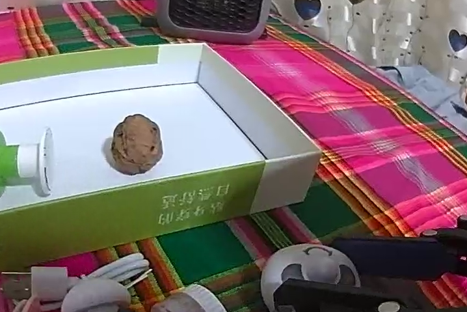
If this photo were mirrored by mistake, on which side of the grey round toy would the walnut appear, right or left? right
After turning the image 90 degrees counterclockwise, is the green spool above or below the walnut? below
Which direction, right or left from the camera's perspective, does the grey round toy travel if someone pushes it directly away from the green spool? right
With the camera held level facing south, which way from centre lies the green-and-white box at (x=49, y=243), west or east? east
